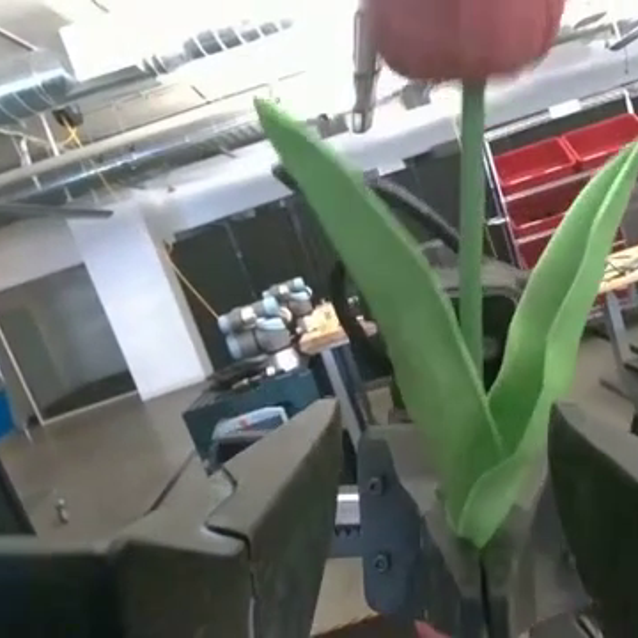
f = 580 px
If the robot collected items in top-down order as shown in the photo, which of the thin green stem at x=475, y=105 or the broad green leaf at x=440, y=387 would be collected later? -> The broad green leaf.
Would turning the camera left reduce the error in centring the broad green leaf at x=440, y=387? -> No.
